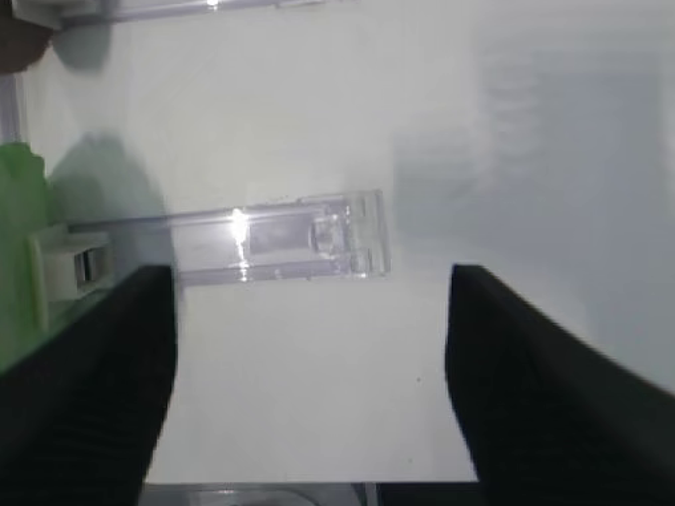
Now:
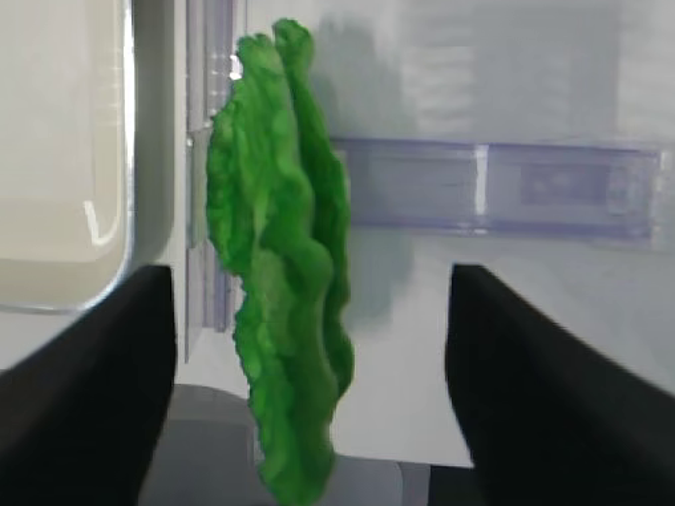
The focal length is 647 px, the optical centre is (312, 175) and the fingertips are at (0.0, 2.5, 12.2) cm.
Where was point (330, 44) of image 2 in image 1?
[90, 152]
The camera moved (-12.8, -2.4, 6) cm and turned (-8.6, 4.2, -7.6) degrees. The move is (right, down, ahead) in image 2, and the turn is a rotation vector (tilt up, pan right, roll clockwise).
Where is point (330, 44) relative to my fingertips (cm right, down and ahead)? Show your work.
Match in image 1: (90, 152)
Lens distortion: small
Without the rotation = (90, 152) rotated by (8.6, -4.2, 7.6) degrees = (42, 17)
Shift in x = 42 − 330 = -288 px
Pixels from centre = 42 − 312 = -270 px
Depth = (focal length × move right − pixels from centre × move ahead) ÷ shift = (647 × (-12.8) − (-270) × 6) ÷ (-288) = (-8281.6 − (-1620)) ÷ (-288) = -6661.6 ÷ (-288) = 23.1 cm
Right of the camera = (x − centre x) × depth ÷ focal length = (330 − 312) × 23.1 ÷ 647 = 0.6 cm
Down from the camera = (y − centre y) × depth ÷ focal length = (44 − 175) × 23.1 ÷ 647 = -4.7 cm
From the fingertips = (right, down, depth) − fingertips = (0.6, -4.7, 23.1) − (0.0, 2.5, 12.2) = (0.6, -7.2, 10.9) cm
Between the fingers? no
